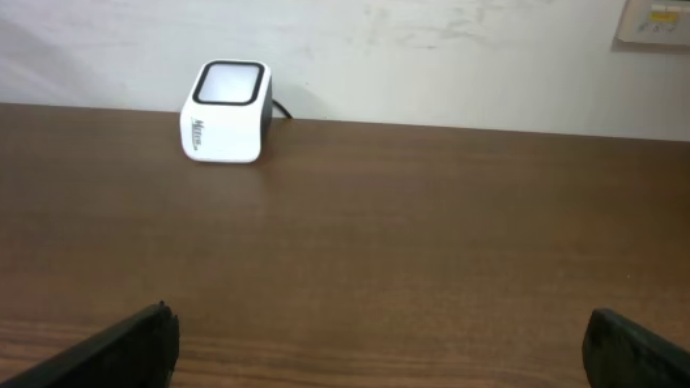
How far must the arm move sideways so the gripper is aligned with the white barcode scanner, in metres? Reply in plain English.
It's 0.173 m to the left.
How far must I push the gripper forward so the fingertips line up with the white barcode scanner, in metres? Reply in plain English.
Approx. 0.389 m.
